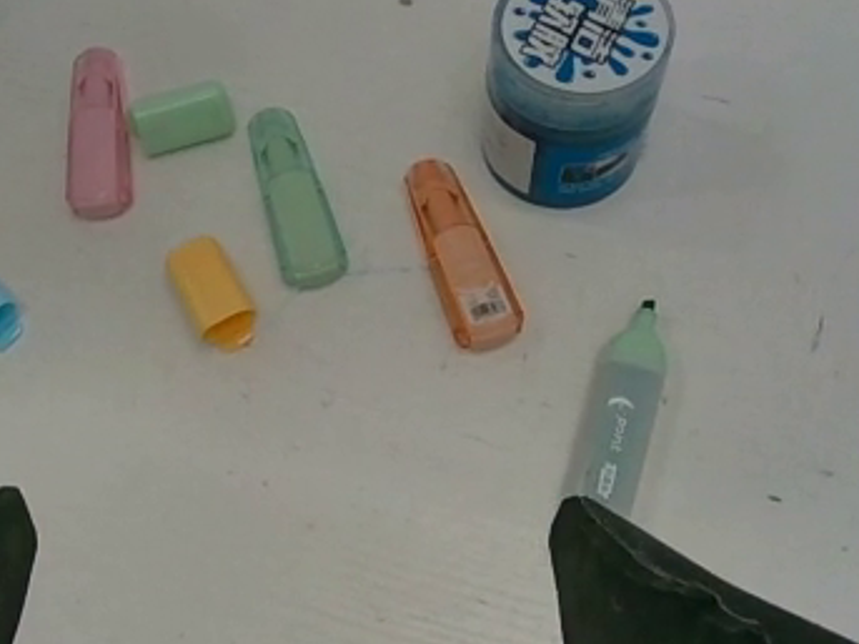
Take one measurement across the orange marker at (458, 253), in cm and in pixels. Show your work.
Actual size ≈ 2.6 cm
Opposite edges: (428, 267), (489, 239)
Size in pixels = √((489 - 428)² + (267 - 239)²) = 67 px
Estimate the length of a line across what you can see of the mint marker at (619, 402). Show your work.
Actual size ≈ 2.4 cm
Opposite edges: (592, 395), (657, 412)
Size in pixels = √((657 - 592)² + (412 - 395)²) = 67 px
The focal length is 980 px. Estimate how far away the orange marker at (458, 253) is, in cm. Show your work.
Depth = focal length × actual size / size in pixels = 980 × 2.6 / 67 = 38.0 cm
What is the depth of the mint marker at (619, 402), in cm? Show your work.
Depth = focal length × actual size / size in pixels = 980 × 2.4 / 67 = 35.1 cm
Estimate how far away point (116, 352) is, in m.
0.393
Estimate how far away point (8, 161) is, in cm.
43.1
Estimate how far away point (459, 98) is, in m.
0.421
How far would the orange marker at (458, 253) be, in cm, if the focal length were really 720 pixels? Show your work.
Depth = focal length × actual size / size in pixels = 720 × 2.6 / 67 = 27.9 cm
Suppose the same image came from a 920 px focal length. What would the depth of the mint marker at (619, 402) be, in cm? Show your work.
Depth = focal length × actual size / size in pixels = 920 × 2.4 / 67 = 33.0 cm
